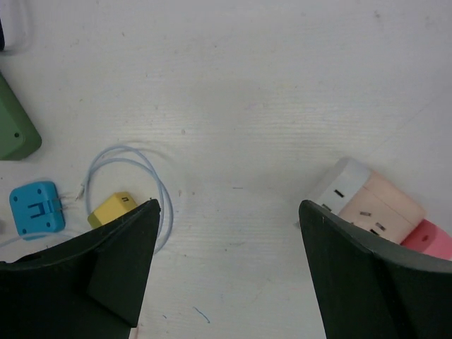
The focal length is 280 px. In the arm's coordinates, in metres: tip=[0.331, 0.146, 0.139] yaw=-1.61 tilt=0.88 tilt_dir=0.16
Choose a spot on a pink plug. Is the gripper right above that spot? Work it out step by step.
Pink plug: pixel (427, 239)
Where the gripper would land: (261, 189)
Offset right in the image ~ 0.124 m
Offset up in the image ~ -0.029 m
Image right, in the arm's axes = (cos(yaw), sin(yaw)) = (cos(-1.61), sin(-1.61)) = (-0.039, -0.999)
Image up, in the arm's axes = (-sin(yaw), cos(yaw)) = (0.999, -0.039)
Move = offset right * image right + offset up * image up = 0.124 * (-0.039, -0.999) + (-0.029) * (0.999, -0.039) = (-0.034, -0.123) m
Target = tip + move = (0.331, 0.146) + (-0.034, -0.123) = (0.297, 0.023) m
Distance to move = sqrt((-0.034)**2 + (-0.123)**2) = 0.128 m
Lined up (within 0.02 m)? 0.128 >= 0.02, so no
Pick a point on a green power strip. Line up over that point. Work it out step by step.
Green power strip: pixel (19, 137)
Where the gripper would land: (261, 189)
Offset right in the image ~ -0.263 m
Offset up in the image ~ 0.055 m
Image right, in the arm's axes = (cos(yaw), sin(yaw)) = (cos(-1.61), sin(-1.61)) = (-0.039, -0.999)
Image up, in the arm's axes = (-sin(yaw), cos(yaw)) = (0.999, -0.039)
Move = offset right * image right + offset up * image up = -0.263 * (-0.039, -0.999) + 0.055 * (0.999, -0.039) = (0.065, 0.261) m
Target = tip + move = (0.331, 0.146) + (0.065, 0.261) = (0.396, 0.407) m
Distance to move = sqrt(0.065**2 + 0.261**2) = 0.269 m
Already lined up (within 0.02 m)? 0.269 >= 0.02, so no
